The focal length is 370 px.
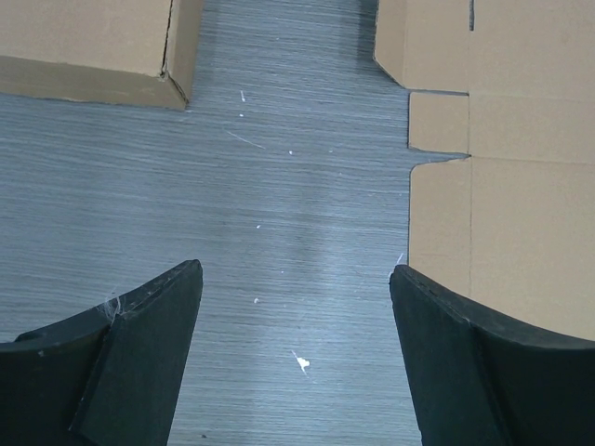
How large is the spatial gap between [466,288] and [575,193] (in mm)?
142

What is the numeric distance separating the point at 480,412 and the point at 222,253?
26.9 cm

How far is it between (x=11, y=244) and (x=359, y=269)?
306mm

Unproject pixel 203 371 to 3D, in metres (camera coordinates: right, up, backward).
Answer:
(-0.083, -0.128, -0.318)

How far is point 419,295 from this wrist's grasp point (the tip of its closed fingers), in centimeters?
5.5

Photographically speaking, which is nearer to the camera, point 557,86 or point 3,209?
point 3,209

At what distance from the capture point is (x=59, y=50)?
259mm

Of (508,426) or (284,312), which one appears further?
(284,312)

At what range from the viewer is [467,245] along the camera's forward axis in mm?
335

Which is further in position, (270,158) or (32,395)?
(270,158)

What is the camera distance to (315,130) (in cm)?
33.2

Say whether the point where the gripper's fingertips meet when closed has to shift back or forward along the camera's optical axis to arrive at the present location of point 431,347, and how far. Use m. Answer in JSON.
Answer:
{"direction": "back", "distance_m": 0.046}

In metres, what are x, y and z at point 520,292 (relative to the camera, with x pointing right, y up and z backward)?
(0.207, -0.063, -0.336)

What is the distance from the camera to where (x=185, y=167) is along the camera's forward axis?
0.324m

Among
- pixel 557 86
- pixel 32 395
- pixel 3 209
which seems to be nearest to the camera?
pixel 32 395

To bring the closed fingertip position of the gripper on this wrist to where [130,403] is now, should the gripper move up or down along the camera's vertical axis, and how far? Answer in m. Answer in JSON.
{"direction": "down", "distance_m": 0.027}

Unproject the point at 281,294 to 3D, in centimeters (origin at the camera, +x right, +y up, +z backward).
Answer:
(-1.5, -6.2, -32.4)

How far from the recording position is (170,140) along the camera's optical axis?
0.324 metres

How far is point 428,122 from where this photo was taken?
33.8cm

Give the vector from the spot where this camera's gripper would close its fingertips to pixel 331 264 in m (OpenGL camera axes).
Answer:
(0.032, -0.019, -0.178)

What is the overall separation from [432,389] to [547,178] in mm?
324

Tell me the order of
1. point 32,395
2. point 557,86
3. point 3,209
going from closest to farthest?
1. point 32,395
2. point 3,209
3. point 557,86

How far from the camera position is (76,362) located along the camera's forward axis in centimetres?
6.7

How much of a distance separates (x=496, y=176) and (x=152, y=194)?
0.316 meters

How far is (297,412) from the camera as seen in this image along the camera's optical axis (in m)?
0.321

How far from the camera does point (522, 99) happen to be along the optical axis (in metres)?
0.345

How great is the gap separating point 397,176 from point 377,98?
7.5 cm
